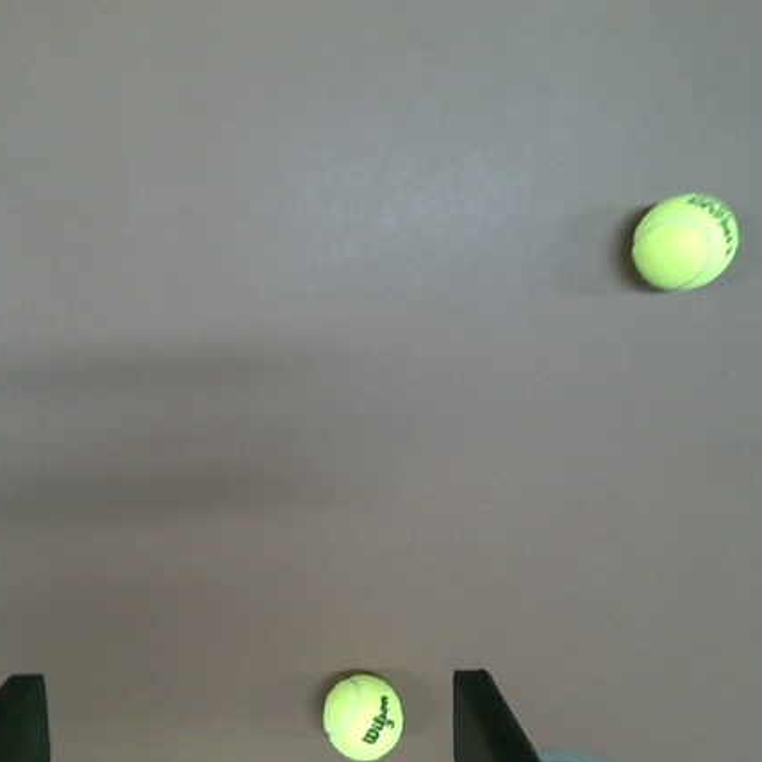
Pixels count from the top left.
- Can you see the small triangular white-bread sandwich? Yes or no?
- No.
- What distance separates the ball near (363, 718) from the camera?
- The range from the camera to the ball near (363, 718) is 568 mm.
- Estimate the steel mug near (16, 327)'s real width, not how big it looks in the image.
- I don't see any steel mug in this image.
